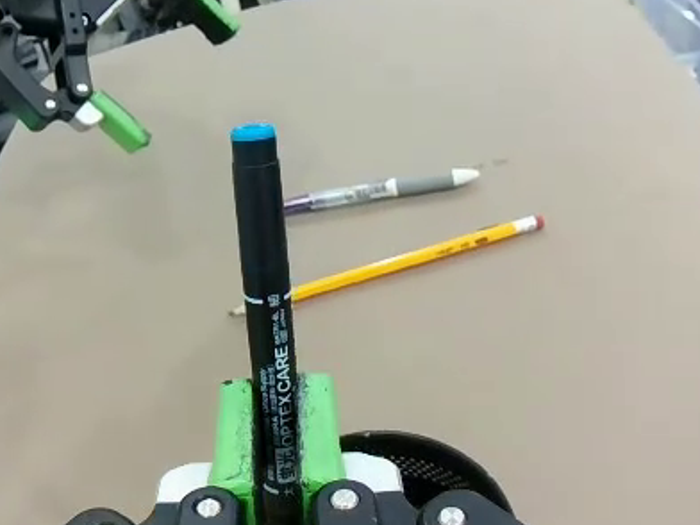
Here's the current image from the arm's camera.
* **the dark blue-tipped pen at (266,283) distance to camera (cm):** 10.8
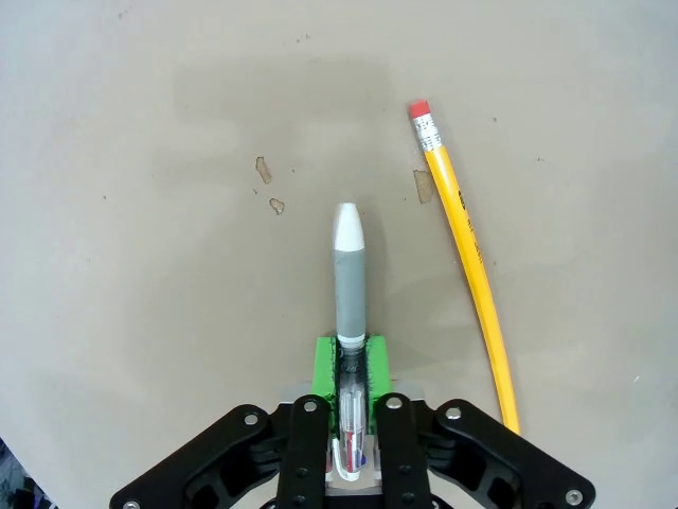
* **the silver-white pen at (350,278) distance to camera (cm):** 13.1
